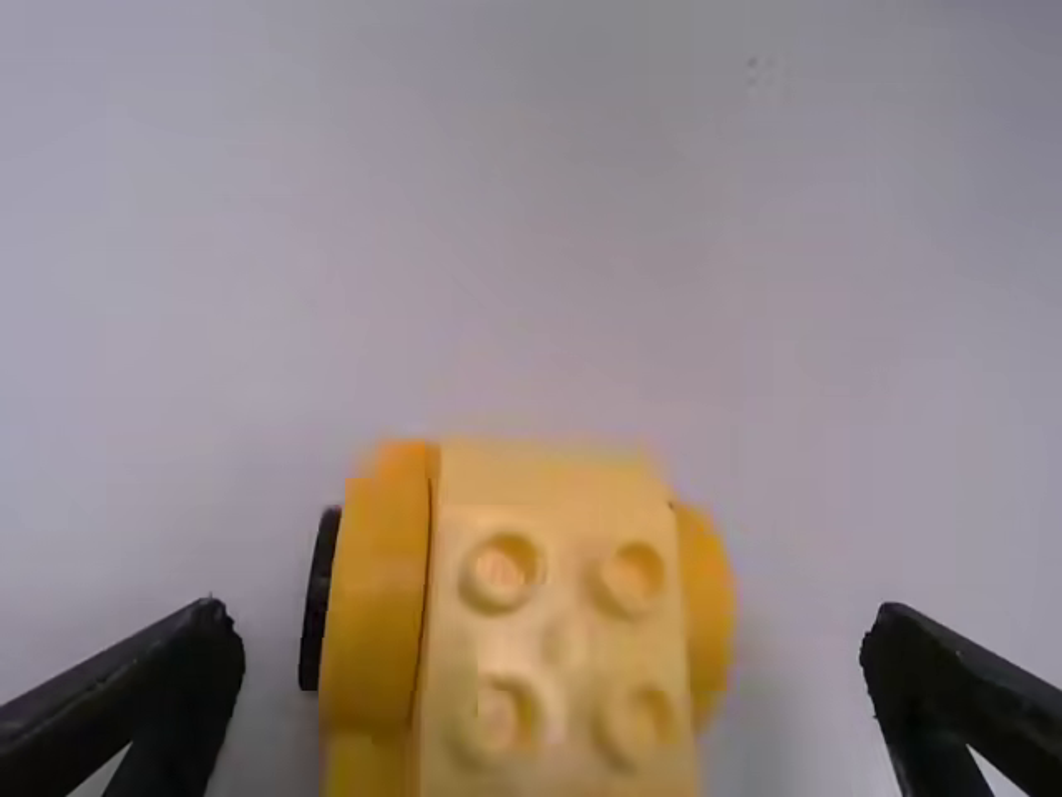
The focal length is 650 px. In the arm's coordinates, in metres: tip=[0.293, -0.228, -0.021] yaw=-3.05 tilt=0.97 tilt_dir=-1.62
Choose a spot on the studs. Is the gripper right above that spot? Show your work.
Studs: pixel (503, 570)
Going straight down, the gripper lands at: (548, 640)
Gap right in the image ≈ -0.009 m
Gap up in the image ≈ 0.005 m
Image right, in the arm's axes = (cos(yaw), sin(yaw)) = (cos(-3.05), sin(-3.05)) = (-0.996, -0.091)
Image up, in the arm's axes = (-sin(yaw), cos(yaw)) = (0.091, -0.996)
Move = gap right × image right + gap up × image up = -0.009 × (-0.996, -0.091) + 0.005 × (0.091, -0.996) = (0.009, -0.004) m
Target = tip + move = (0.293, -0.228) + (0.009, -0.004) = (0.302, -0.232) m
Length of the move = √(0.009² + (-0.004)²) = 0.010 m
Lined up (within 0.02 m)? 0.010 < 0.02, so yes
